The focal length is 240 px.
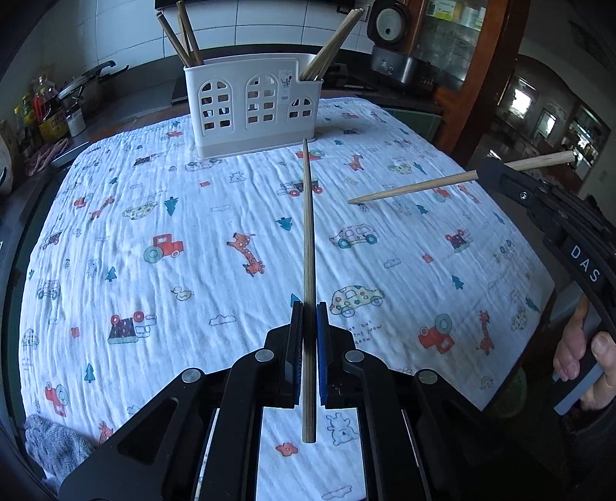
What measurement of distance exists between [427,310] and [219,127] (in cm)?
33.4

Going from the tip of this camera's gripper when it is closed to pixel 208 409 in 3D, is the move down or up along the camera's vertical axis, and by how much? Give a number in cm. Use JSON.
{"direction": "down", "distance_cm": 1.7}

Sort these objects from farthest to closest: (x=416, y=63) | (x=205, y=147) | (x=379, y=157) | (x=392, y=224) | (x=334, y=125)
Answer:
(x=416, y=63)
(x=334, y=125)
(x=379, y=157)
(x=205, y=147)
(x=392, y=224)

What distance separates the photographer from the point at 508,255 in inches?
10.43

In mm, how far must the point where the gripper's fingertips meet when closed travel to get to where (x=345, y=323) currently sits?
68

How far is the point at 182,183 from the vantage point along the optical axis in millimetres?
267

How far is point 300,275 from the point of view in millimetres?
209

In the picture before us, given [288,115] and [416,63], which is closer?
[288,115]

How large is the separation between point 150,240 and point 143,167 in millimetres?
170

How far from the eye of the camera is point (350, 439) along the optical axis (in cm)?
12.9

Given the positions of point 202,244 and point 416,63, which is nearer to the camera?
point 202,244

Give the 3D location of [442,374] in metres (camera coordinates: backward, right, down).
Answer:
(-0.163, 0.115, 0.109)

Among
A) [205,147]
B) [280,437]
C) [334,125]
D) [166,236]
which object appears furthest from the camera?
[334,125]

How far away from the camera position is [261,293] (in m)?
0.20

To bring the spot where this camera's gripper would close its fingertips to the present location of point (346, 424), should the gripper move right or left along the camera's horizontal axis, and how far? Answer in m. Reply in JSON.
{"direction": "right", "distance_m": 0.026}

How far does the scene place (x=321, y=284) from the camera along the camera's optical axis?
0.675ft

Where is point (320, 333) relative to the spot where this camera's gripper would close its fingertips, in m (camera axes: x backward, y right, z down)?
(0.039, 0.004, -0.001)

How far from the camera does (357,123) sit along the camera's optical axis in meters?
0.45

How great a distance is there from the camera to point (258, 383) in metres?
0.06

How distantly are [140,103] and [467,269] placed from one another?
946mm

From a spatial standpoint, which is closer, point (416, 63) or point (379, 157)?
point (379, 157)

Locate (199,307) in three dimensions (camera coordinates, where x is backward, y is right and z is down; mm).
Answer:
(-178, -92, 49)

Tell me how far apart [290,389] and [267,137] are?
33.3 cm

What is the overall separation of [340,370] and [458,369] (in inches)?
6.69

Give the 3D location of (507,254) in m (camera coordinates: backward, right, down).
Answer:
(-0.266, 0.295, 0.008)

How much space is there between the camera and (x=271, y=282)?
202 mm
